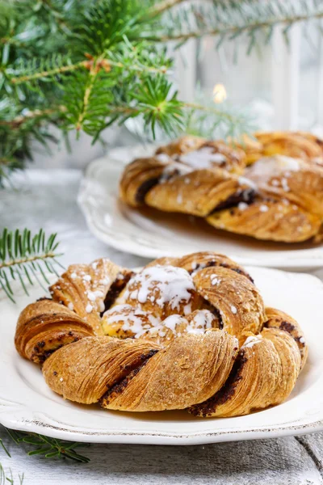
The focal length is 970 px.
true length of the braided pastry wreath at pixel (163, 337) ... 16.4 cm
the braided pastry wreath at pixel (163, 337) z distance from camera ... 55.3 cm
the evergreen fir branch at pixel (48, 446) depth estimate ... 52.9 cm
